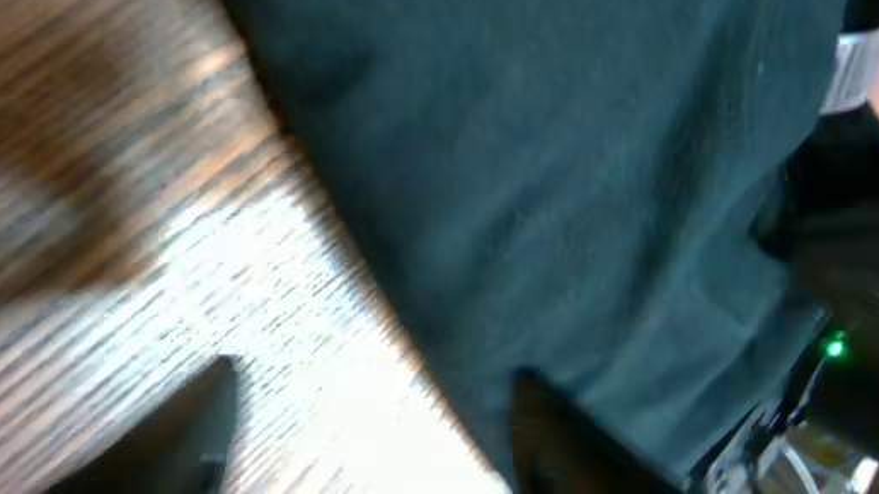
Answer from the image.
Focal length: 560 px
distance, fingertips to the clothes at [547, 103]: 3.4 in
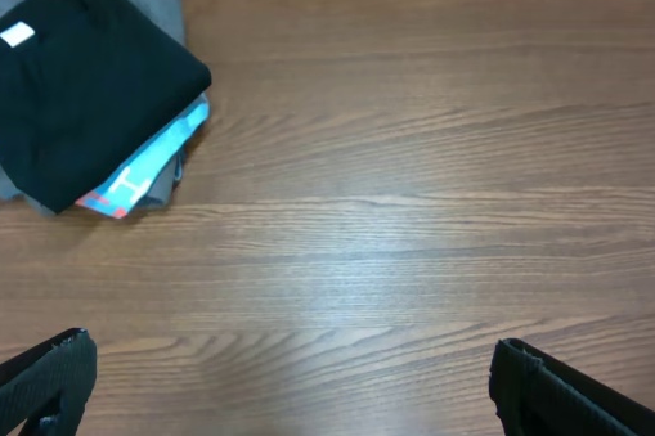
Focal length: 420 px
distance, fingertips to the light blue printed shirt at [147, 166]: 15.9 in
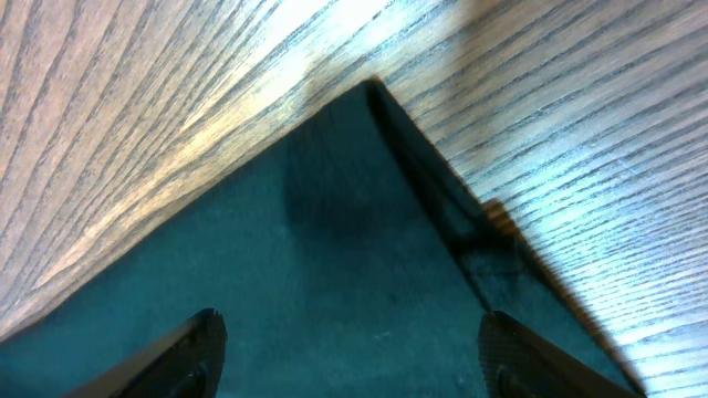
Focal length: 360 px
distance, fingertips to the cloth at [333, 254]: 2.1 in
